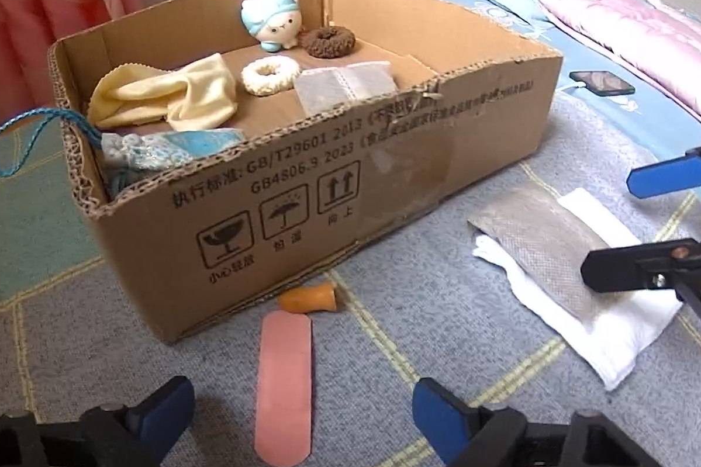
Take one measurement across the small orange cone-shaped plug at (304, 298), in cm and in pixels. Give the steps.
Real size ~ 2.4 cm
Opposite edges: (278, 300), (335, 296)
Size in the image = sqrt((335 - 278)**2 + (300 - 296)**2) = 57 px
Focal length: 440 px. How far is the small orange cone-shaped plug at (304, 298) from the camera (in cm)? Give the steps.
Depth = focal length * real size / size in the image = 440 * 2.4 / 57 = 18.5 cm
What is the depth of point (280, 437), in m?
0.152
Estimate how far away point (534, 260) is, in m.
0.175
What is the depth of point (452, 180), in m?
0.210
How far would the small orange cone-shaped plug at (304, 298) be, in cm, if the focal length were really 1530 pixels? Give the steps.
Depth = focal length * real size / size in the image = 1530 * 2.4 / 57 = 64.4 cm
